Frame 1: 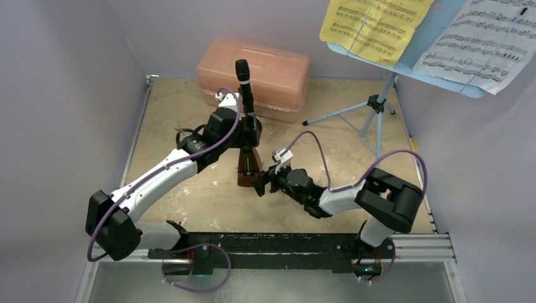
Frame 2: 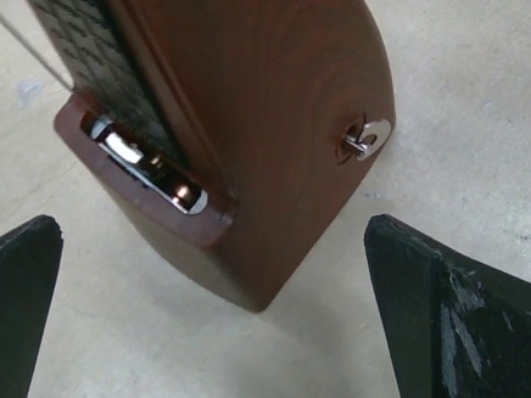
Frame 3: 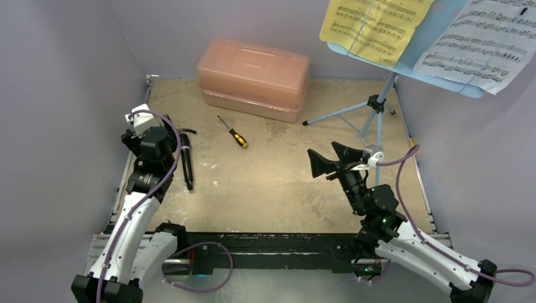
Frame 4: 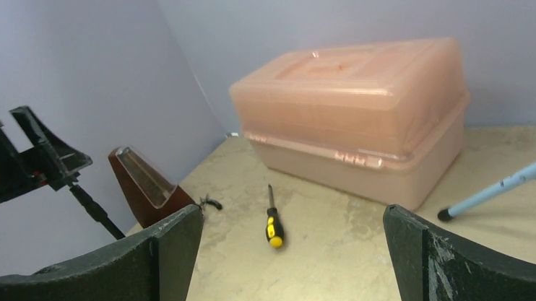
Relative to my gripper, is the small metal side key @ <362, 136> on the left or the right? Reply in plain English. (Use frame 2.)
The small metal side key @ <362, 136> is positioned to the gripper's right.

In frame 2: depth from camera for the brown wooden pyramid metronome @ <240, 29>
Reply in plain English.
The brown wooden pyramid metronome @ <240, 29> sits 12.6 cm from the camera.

